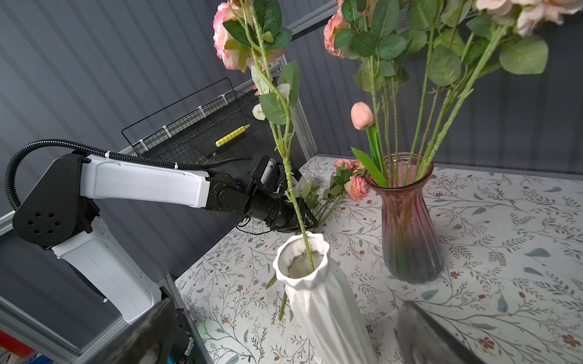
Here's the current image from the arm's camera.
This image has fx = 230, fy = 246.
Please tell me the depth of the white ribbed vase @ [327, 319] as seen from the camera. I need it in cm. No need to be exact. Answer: 26 centimetres
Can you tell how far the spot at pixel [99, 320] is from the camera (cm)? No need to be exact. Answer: 66 centimetres
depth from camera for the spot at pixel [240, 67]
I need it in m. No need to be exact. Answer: 0.25 metres
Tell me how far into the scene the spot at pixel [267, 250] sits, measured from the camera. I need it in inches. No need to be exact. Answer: 26 inches
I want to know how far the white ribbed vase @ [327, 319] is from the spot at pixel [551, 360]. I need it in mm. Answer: 296 millimetres
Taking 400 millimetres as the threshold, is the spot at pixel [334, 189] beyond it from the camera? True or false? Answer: true
